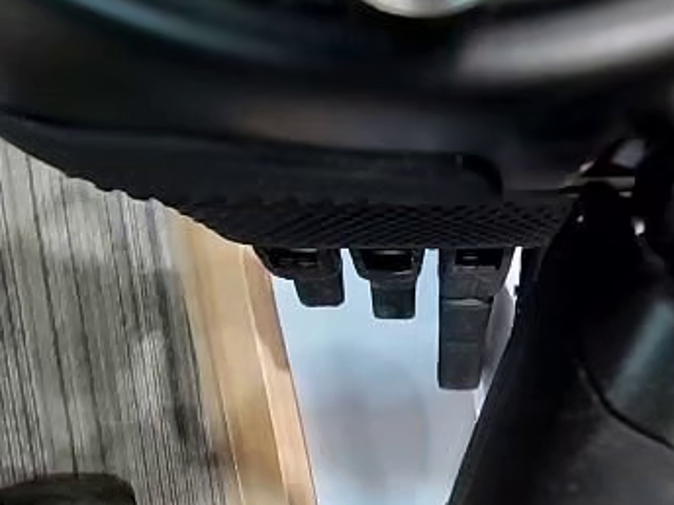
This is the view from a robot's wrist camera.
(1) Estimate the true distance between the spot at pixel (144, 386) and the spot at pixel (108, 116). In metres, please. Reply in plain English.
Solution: Best guess: 0.583 m.
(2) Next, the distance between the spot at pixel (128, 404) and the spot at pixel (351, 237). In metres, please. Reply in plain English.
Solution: Estimated: 0.543 m.
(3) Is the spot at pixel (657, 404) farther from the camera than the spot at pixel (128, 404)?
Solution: no
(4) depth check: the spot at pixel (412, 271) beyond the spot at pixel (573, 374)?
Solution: yes
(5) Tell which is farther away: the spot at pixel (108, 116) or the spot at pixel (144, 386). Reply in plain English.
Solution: The spot at pixel (144, 386) is the more distant one.
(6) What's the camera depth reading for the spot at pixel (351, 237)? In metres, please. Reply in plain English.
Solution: The spot at pixel (351, 237) sits about 0.108 m away.
